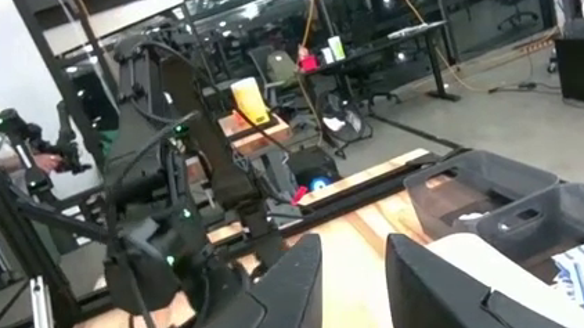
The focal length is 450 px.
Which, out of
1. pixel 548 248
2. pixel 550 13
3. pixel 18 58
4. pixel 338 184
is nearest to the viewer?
pixel 548 248

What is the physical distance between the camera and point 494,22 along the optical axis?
15.291 feet

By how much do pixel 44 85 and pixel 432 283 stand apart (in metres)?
3.082

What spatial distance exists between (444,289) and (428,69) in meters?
4.916

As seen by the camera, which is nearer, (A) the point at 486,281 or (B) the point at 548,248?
(A) the point at 486,281

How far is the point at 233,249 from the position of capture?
82.1 cm

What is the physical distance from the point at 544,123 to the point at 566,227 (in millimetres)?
2972

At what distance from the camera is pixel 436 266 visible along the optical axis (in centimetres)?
8.5

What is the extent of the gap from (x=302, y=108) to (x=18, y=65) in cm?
226.0

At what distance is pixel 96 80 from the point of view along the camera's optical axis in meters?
3.309

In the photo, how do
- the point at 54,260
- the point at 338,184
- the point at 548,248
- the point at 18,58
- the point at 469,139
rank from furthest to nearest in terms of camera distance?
the point at 469,139, the point at 18,58, the point at 338,184, the point at 54,260, the point at 548,248

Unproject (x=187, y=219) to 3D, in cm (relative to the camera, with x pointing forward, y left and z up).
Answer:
(45.5, 10.3, -5.5)

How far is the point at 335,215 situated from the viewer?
83.0 cm

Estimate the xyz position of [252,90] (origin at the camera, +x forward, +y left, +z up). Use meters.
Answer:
(2.086, 0.176, 0.331)

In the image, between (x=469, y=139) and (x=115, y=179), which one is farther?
(x=469, y=139)

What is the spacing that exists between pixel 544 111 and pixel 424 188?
3.137m

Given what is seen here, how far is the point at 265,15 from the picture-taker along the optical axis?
4.212 metres

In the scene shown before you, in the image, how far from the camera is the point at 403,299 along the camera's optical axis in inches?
3.56

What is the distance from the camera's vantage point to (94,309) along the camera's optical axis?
80.7cm

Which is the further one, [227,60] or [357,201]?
[227,60]

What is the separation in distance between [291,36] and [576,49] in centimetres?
238.0

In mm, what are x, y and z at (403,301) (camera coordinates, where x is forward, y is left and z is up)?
(91, -23, -28)

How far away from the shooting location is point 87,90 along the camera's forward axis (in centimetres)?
330.7
